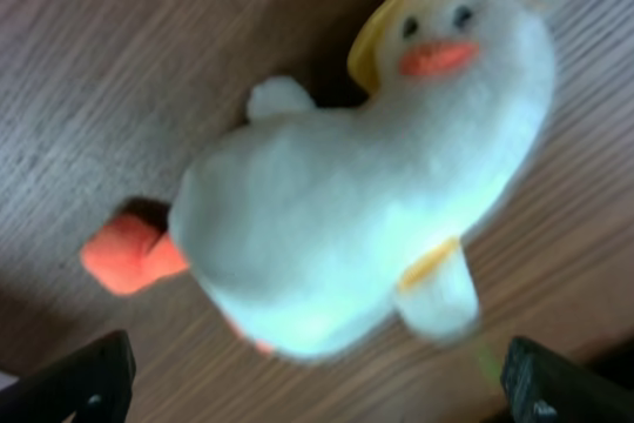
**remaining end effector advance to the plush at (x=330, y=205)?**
12 mm

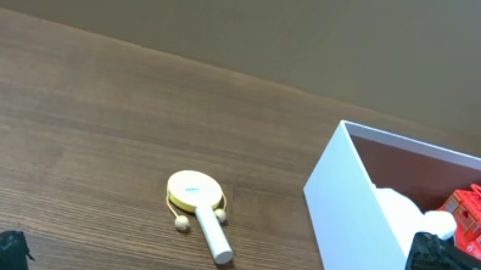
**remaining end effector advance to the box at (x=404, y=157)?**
256 mm

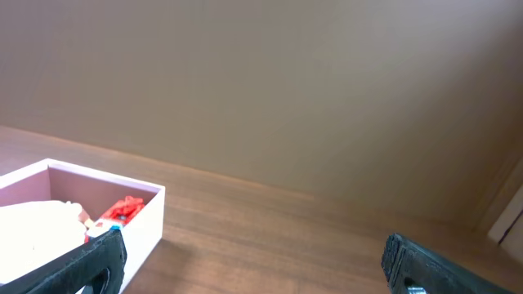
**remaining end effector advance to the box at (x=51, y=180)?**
269 mm

